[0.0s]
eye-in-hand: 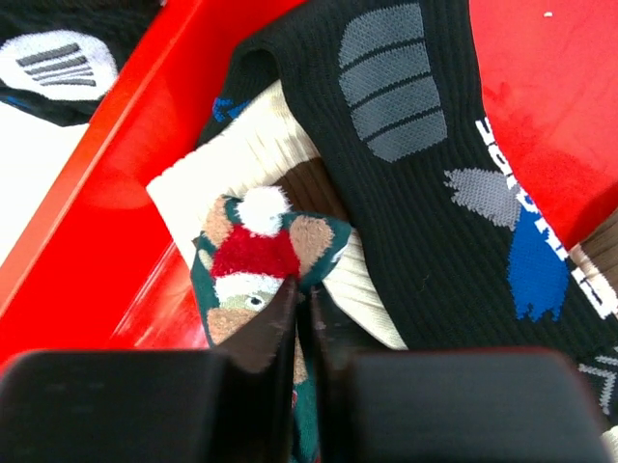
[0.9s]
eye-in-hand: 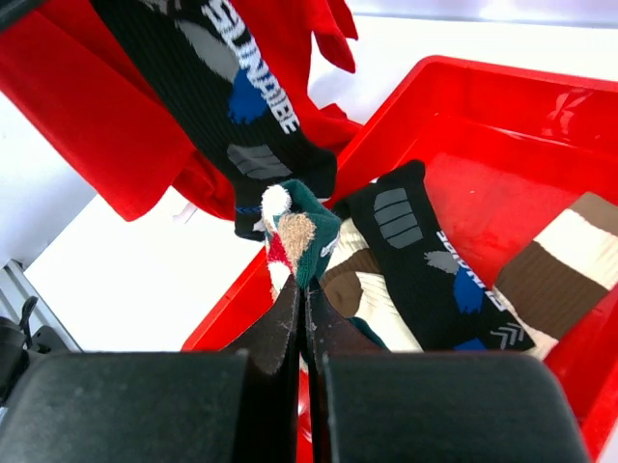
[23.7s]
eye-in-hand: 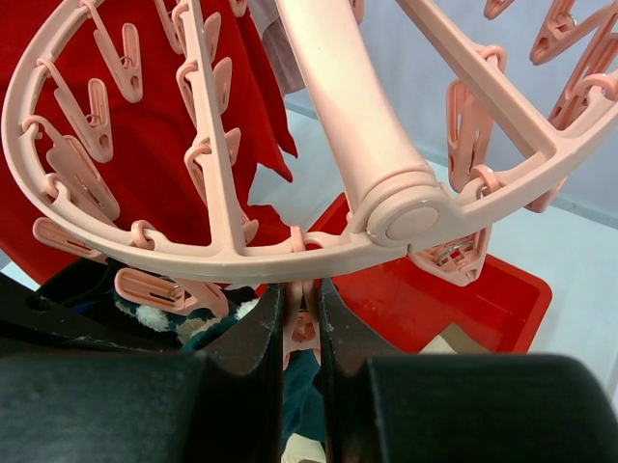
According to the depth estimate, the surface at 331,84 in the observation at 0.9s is 60.4 cm from the camera.
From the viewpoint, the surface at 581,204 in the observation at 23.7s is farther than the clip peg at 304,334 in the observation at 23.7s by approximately 43.5 cm.
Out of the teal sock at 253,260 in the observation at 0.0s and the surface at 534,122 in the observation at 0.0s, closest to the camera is the teal sock at 253,260 in the observation at 0.0s.
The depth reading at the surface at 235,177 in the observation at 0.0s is 16.7 cm.
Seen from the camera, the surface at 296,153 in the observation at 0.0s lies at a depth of 17.2 cm.
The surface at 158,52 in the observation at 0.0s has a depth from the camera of 13.9 cm.
